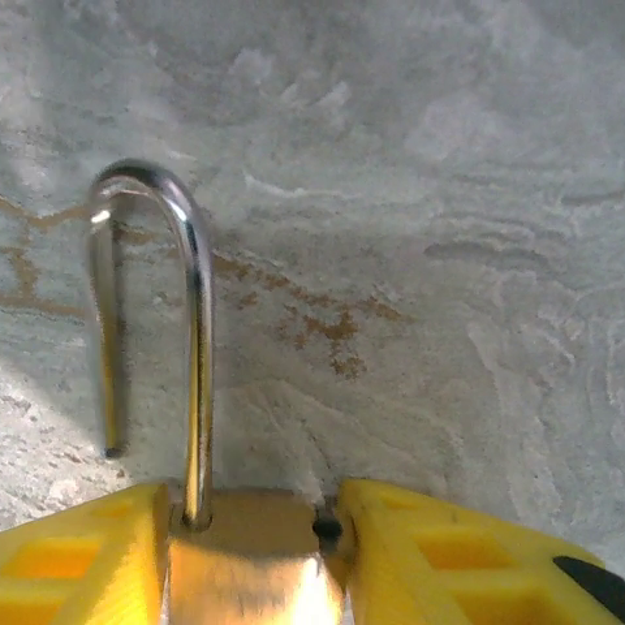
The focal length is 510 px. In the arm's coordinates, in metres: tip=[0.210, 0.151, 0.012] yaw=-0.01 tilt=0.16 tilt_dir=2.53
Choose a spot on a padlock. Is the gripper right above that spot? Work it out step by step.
Padlock: at (246, 576)
Going straight down, the gripper lands at: (258, 505)
Gap right in the picture ≈ 0.001 m
Gap up in the picture ≈ 0.006 m (measured in the arm's xy plane; from this camera angle, the point appears below the landing spot)
Picture right, in the arm's axes = (cos(yaw), sin(yaw)) = (cos(-0.01), sin(-0.01)) = (1.000, -0.010)
Picture up, in the arm's axes = (-sin(yaw), cos(yaw)) = (0.010, 1.000)
Move = gap right × picture right + gap up × picture up = 0.001 × (1.000, -0.010) + 0.006 × (0.010, 1.000) = (0.001, 0.006) m
Target = tip + move = (0.210, 0.151) + (0.001, 0.006) = (0.211, 0.157) m
Length of the move = √(0.001² + 0.006²) = 0.006 m
Lined up (within 0.02 m)? 0.006 < 0.02, so yes
